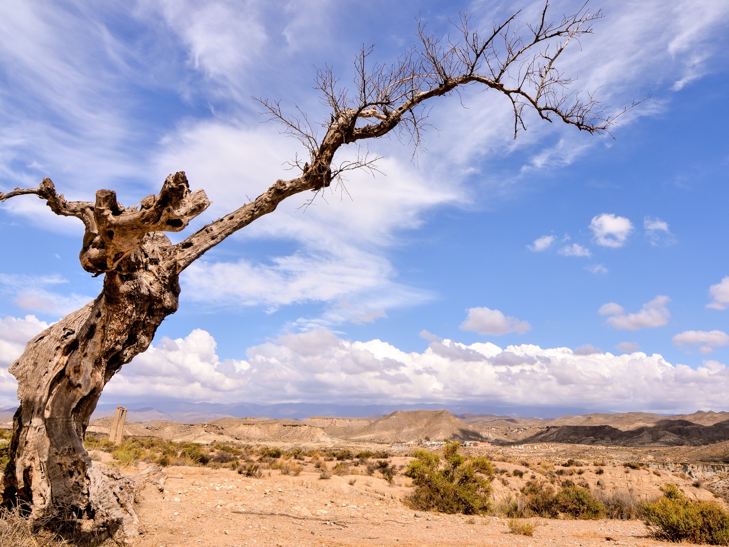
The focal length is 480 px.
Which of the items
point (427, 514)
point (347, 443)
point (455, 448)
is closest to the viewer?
point (427, 514)

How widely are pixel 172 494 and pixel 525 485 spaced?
14.3m

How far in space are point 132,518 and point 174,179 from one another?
5.09 m

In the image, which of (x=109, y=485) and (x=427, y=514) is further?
(x=427, y=514)

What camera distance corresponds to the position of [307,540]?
25.8 feet

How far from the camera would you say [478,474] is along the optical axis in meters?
16.5

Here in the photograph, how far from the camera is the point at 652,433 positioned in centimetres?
6456

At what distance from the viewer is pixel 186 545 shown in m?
7.22

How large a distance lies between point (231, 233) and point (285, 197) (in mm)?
1011

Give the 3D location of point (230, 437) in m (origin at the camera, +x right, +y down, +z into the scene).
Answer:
(-16.25, 20.14, 61.44)

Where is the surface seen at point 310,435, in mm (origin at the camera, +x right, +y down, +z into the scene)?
(-7270, 22406, 68523)

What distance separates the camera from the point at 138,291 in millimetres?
6529

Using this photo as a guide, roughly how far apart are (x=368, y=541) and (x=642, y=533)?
20.6 ft

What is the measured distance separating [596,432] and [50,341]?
7763 cm

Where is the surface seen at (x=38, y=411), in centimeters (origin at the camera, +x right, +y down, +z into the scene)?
(-415, 175, 659)

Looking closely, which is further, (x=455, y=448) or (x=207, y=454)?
(x=207, y=454)

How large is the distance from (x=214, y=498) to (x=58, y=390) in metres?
5.41

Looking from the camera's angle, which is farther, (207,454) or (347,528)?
(207,454)

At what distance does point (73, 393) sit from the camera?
650 cm

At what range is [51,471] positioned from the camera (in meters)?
6.61

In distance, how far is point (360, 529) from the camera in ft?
29.3

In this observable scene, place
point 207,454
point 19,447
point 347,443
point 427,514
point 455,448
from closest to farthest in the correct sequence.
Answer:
point 19,447
point 427,514
point 455,448
point 207,454
point 347,443

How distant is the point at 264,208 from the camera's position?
24.9 feet
